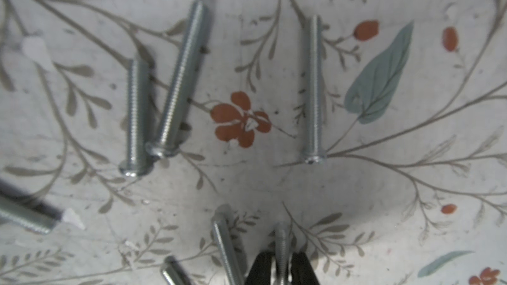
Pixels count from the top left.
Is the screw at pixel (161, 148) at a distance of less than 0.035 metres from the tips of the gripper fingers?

No.

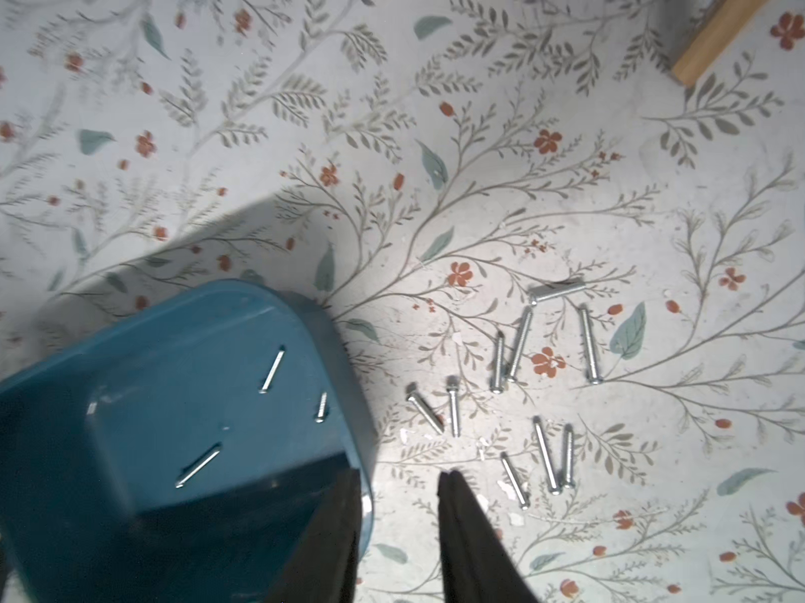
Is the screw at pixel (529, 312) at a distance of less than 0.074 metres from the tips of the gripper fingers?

No.

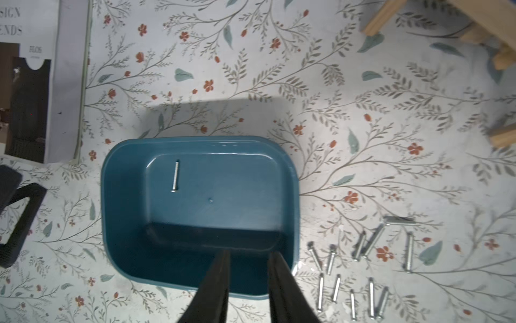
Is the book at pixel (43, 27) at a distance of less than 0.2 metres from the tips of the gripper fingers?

No.

